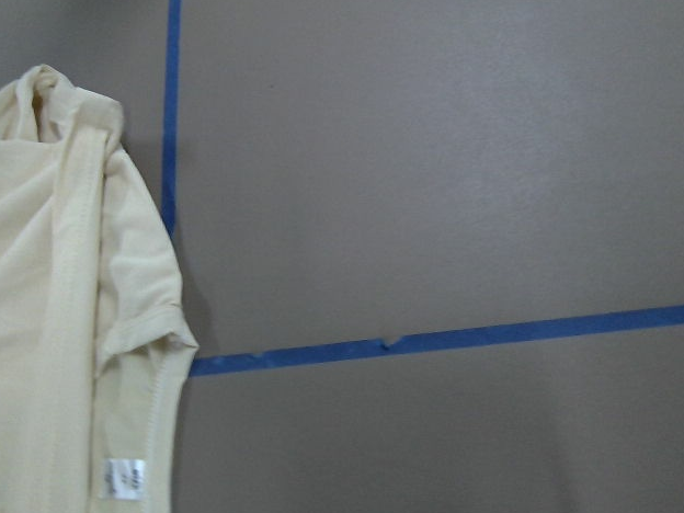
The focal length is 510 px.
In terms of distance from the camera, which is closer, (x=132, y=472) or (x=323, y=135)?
(x=132, y=472)

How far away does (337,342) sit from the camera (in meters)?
0.28

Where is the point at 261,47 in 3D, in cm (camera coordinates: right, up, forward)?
(-5.8, 15.0, 36.3)

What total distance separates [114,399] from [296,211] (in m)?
0.15

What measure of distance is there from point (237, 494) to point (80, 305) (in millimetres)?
145

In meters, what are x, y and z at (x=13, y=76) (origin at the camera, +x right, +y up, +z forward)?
(-0.257, 0.141, 0.394)

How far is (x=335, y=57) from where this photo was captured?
0.35 meters

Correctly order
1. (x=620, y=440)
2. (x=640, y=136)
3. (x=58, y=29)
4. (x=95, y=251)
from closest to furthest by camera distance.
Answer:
(x=620, y=440)
(x=640, y=136)
(x=95, y=251)
(x=58, y=29)

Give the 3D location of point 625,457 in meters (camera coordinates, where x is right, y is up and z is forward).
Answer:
(0.138, -0.098, 0.246)

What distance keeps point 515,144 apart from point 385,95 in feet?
0.29

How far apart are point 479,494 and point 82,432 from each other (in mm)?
212

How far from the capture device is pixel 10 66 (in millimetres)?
398

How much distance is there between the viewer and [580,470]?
247 mm

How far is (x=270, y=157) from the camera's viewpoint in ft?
1.09

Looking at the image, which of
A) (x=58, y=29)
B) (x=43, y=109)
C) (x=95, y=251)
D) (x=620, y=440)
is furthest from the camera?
(x=58, y=29)

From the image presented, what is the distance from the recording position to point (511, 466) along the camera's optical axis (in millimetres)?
252

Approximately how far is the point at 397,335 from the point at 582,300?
0.332 ft

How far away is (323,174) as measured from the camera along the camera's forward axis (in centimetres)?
32.1

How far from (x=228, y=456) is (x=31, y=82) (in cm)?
31.0

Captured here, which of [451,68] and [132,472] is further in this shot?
[451,68]

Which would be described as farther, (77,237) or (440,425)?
(77,237)

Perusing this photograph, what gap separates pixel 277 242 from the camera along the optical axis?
1.022 ft

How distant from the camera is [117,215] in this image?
0.33m
